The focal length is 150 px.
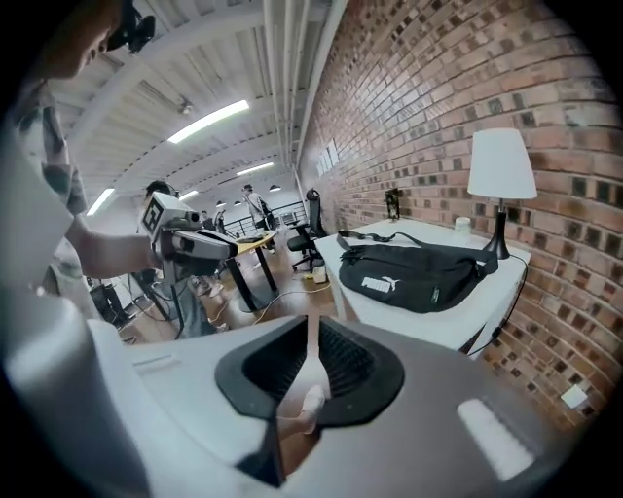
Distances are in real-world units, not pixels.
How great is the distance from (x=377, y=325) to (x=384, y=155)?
102.4 centimetres

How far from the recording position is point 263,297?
174.6 centimetres

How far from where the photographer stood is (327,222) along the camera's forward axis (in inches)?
124.32

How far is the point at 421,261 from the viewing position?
1.110ft

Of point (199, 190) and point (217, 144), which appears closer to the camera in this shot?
point (217, 144)

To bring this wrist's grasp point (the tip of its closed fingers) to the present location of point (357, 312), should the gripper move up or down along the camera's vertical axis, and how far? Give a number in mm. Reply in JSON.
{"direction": "down", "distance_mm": 99}

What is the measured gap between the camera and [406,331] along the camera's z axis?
8.81 inches

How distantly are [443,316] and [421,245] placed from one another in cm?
33.3

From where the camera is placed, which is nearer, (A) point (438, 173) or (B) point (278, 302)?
(A) point (438, 173)

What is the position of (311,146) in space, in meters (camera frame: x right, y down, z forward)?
(-0.036, -1.933, 2.516)

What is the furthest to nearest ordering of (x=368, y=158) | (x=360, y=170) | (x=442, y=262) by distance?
(x=360, y=170) → (x=368, y=158) → (x=442, y=262)

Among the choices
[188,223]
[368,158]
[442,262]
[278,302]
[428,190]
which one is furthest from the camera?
[278,302]

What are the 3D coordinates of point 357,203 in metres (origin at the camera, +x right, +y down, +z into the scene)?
(0.464, -0.453, 1.489)

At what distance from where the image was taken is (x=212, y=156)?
3.257 meters

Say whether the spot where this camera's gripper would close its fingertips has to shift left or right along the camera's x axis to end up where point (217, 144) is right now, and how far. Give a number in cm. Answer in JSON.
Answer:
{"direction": "left", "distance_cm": 241.3}

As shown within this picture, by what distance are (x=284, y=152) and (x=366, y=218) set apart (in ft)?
12.537

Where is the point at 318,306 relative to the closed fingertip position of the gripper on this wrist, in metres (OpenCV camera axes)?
(0.056, 0.542, 1.277)

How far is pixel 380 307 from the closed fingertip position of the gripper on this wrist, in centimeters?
26.2

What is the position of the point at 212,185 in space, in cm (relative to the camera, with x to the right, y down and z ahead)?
(-342.5, -207.6, 419.7)

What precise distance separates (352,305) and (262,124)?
3.990 metres

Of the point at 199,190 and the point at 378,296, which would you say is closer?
the point at 378,296

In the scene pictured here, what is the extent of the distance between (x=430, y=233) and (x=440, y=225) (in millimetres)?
130

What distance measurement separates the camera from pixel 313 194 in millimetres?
1995

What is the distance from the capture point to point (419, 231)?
24.56 inches

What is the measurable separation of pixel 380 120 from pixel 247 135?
145.77 inches

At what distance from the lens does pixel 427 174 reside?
1.896 feet

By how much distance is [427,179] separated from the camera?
589 mm
